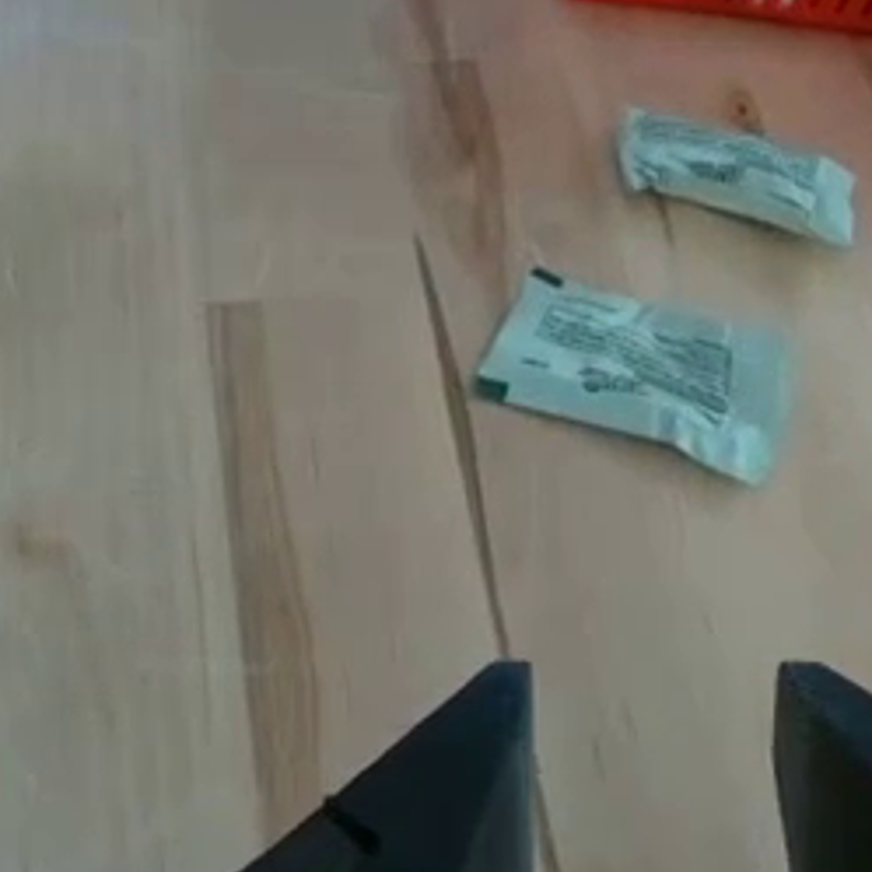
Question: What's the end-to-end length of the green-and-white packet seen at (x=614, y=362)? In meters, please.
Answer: 0.059m or so.

